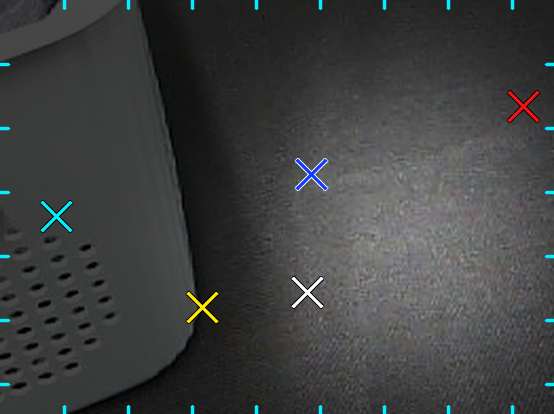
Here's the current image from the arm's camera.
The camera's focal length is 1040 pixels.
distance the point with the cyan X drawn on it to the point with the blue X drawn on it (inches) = 7.6
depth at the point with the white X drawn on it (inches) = 18.3
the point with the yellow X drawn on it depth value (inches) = 18.4
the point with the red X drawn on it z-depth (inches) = 21.1
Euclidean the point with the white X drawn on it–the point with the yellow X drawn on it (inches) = 1.9
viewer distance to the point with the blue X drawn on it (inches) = 20.4
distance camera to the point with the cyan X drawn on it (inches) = 13.7
